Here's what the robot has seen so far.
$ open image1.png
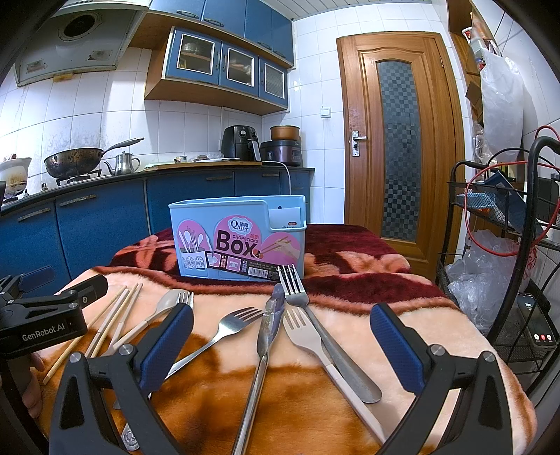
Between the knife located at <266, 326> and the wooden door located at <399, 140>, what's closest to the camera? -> The knife.
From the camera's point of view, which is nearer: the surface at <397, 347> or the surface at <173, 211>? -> The surface at <397, 347>.
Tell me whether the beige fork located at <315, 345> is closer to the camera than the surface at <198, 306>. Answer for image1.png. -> Yes.
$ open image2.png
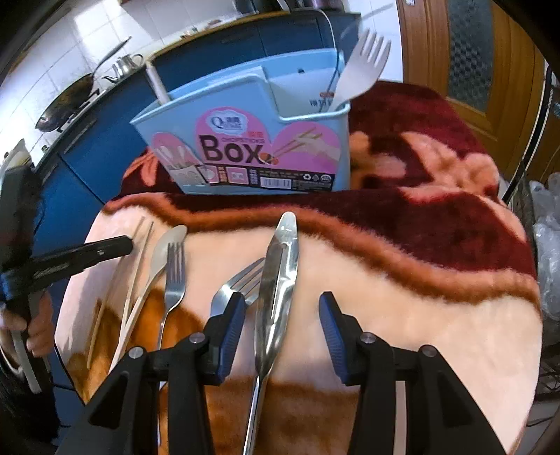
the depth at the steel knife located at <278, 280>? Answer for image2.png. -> ~0.138 metres.
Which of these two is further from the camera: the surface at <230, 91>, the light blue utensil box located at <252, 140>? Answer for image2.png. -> The light blue utensil box located at <252, 140>.
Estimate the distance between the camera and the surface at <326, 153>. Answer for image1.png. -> ~1.497 metres.
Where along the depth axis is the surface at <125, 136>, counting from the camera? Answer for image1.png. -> ~0.896 metres.
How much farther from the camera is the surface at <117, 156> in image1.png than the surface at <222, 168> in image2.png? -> 0.674 metres.
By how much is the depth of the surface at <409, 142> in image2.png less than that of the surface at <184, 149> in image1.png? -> 1.055 metres.
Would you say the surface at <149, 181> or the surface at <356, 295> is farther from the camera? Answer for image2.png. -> The surface at <149, 181>.
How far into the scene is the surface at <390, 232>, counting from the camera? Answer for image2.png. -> ~0.137 metres.
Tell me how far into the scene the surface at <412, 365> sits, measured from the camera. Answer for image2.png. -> ~0.062 metres.
